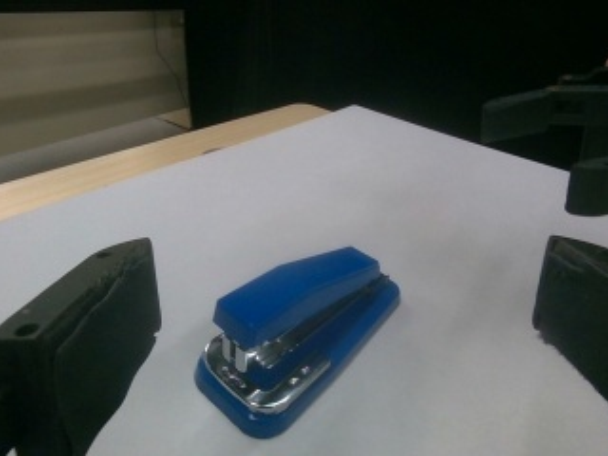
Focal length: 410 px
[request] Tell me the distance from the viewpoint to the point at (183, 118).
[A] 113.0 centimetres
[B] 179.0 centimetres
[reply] B
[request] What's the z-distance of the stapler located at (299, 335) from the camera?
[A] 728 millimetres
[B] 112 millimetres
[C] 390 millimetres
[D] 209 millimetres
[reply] D
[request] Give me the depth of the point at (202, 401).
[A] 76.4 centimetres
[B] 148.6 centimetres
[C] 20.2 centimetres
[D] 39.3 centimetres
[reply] C
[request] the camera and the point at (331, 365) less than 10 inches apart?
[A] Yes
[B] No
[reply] A
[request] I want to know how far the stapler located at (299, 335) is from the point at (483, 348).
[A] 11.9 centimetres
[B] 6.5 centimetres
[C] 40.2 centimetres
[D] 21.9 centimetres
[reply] A
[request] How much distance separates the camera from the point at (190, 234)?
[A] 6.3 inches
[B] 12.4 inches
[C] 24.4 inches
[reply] B
